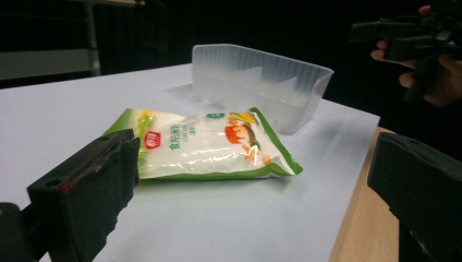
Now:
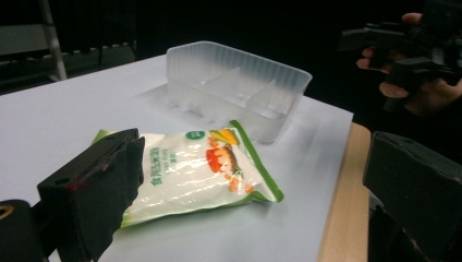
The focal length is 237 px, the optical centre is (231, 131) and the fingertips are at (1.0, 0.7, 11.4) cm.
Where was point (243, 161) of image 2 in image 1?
[261, 136]
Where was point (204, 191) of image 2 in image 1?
[220, 158]
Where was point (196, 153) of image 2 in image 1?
[215, 128]
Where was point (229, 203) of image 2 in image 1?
[245, 171]
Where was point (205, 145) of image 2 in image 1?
[224, 123]
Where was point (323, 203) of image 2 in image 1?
[346, 185]
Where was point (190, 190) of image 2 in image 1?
[206, 156]
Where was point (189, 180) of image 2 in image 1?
[206, 148]
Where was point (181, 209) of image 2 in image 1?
[196, 171]
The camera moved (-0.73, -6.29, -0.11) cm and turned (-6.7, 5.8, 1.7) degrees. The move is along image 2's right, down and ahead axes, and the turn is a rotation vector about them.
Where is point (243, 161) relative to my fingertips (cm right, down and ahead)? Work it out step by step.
Match in image 1: (261, 136)
Lens distortion: small
Corrected for the turn = (261, 136) rotated by (6.7, -5.8, -1.7) degrees = (237, 108)
Disparity in y = 108 - 161 = -53 px
Pixels from centre = 108 - 131 = -23 px
Depth = (focal length · move down - pixels from centre · move ahead) / disparity = (237 · (-6.29) - (-23) · (-0.11)) / (-53) = (-1490.73 - 2.53) / (-53) = -1493.26 / (-53) = 28.2 cm
Right of the camera = (x - centre x) · depth / focal length = (243 - 231) · 28.2 / 237 = 1.4 cm
Down from the camera = (y - centre y) · depth / focal length = (161 - 131) · 28.2 / 237 = 3.6 cm
From the fingertips = (right, down, depth) - fingertips = (1.4, 3.6, 28.2) - (1.0, 0.7, 11.4) = (0.4, 2.9, 16.8) cm
Would the fingertips close on that exact spot? no
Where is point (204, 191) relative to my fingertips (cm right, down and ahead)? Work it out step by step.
Match in image 1: (220, 158)
Lens distortion: small
Corrected for the turn = (220, 158) rotated by (6.7, -5.8, -1.7) degrees = (196, 131)
Disparity in y = 131 - 191 = -60 px
Pixels from centre = 131 - 131 = 0 px
Depth = (focal length · move down - pixels from centre · move ahead) / disparity = (237 · (-6.29) - 0 · (-0.11)) / (-60) = (-1490.73 - 0) / (-60) = -1490.73 / (-60) = 24.8 cm
Right of the camera = (x - centre x) · depth / focal length = (204 - 231) · 24.8 / 237 = -2.8 cm
Down from the camera = (y - centre y) · depth / focal length = (191 - 131) · 24.8 / 237 = 6.3 cm
From the fingertips = (right, down, depth) - fingertips = (-2.8, 6.3, 24.8) - (1.0, 0.7, 11.4) = (-3.8, 5.6, 13.4) cm
Would the fingertips close on that exact spot? no
